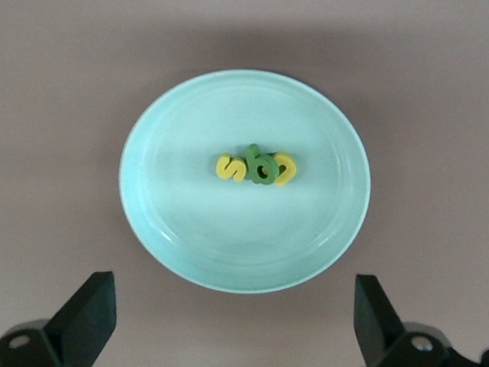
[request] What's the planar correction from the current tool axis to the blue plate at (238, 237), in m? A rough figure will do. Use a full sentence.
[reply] To line the gripper up with the blue plate at (238, 237) in its own frame, it should move 0.01 metres to the left and 0.05 metres down.
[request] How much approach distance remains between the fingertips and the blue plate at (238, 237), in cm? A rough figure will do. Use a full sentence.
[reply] Along the tool axis, the blue plate at (238, 237) sits beyond the tool tip by 19 centimetres.
